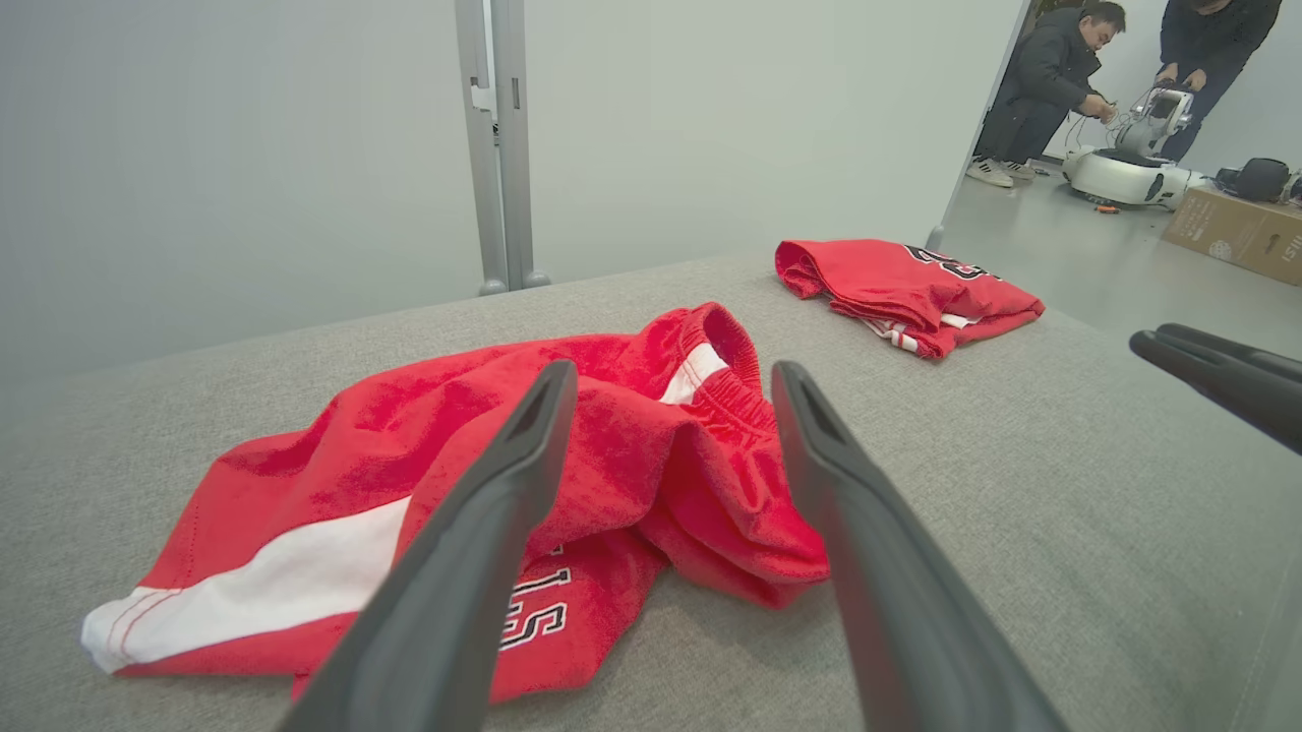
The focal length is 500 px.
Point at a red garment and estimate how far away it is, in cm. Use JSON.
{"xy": [933, 303], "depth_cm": 38.5}
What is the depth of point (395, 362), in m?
0.316
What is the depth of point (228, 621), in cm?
15.9
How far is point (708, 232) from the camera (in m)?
0.894
